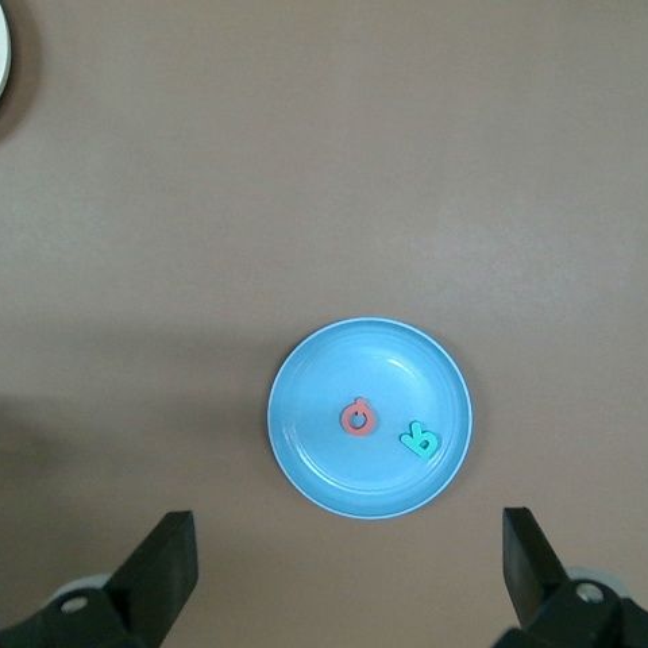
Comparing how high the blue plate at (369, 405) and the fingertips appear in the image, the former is higher.
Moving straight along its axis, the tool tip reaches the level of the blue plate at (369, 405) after 35.2 cm.
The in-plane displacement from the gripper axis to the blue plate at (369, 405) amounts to 0.1 cm to the left and 6.0 cm down.
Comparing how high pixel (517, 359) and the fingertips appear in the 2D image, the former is higher.
